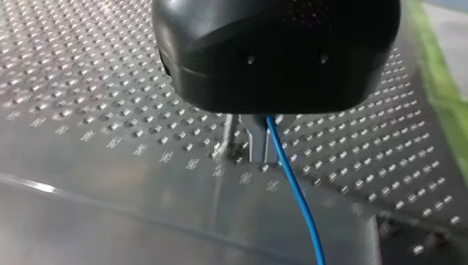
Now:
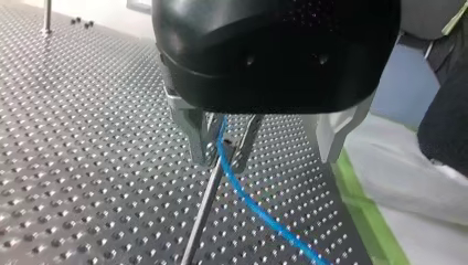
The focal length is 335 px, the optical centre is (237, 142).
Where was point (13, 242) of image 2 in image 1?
[66, 114]
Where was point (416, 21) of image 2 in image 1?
out of view
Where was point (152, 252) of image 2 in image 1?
[196, 133]
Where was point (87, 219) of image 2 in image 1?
[136, 100]
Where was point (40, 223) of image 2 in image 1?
[92, 101]
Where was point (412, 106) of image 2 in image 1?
out of view
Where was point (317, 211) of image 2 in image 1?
[393, 110]
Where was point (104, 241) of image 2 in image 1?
[149, 119]
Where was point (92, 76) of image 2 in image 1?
out of view
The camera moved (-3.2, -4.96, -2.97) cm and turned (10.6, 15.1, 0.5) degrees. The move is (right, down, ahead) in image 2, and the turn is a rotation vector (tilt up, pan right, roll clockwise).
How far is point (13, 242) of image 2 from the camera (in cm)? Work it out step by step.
Match in image 1: (66, 114)
Lens distortion: small
With the camera's turn undone = (66, 114) rotated by (-10.6, -15.1, -0.5) degrees = (-67, 179)
Disparity in x = -67 - 13 = -80 px
Pixels from centre = -67 - 237 = -304 px
Depth = (focal length × move right - pixels from centre × move ahead) / disparity = (335 × (-3.2) - (-304) × (-2.97)) / (-80) = (-1072 - 902.88) / (-80) = -1974.88 / (-80) = 24.7 cm
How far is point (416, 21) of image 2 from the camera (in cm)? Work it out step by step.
Match in image 1: out of view, so can't triangulate
Estimated depth ≈ 120.6 cm
